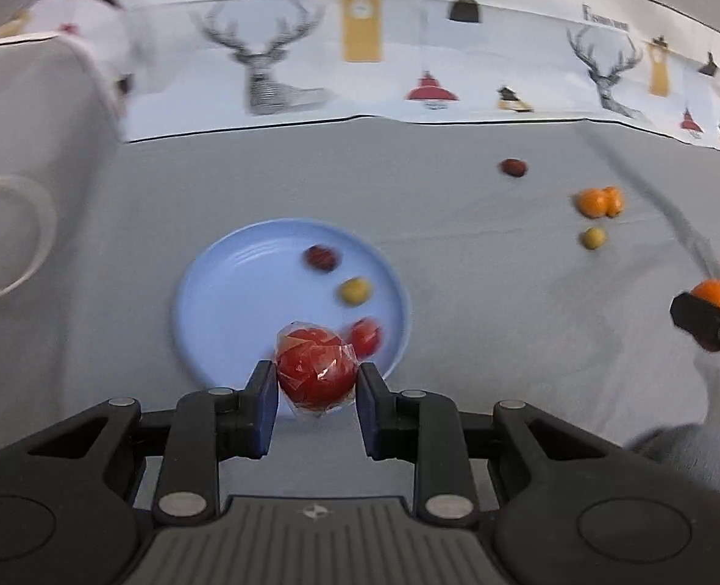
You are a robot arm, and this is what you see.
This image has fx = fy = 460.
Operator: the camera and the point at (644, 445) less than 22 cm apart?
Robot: No.
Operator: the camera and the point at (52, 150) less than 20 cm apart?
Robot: No.
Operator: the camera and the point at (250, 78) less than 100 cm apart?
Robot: Yes.
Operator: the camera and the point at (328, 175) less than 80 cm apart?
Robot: Yes.
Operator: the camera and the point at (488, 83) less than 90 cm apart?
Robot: Yes.
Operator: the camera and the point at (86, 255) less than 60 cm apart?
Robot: Yes.
